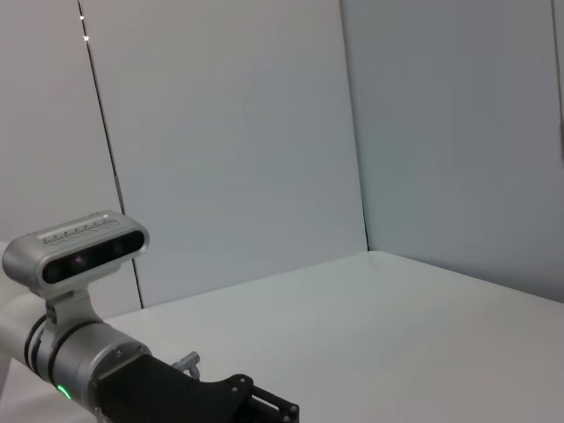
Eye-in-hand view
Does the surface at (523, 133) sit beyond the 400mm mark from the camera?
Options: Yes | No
Yes
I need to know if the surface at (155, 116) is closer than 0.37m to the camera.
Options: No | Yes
No
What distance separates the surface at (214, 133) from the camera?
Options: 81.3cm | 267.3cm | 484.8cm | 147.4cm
81.3cm
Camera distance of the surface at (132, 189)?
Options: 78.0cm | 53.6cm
78.0cm
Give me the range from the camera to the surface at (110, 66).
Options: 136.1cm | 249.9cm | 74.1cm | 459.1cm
74.1cm
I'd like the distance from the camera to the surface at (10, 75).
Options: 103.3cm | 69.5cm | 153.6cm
69.5cm
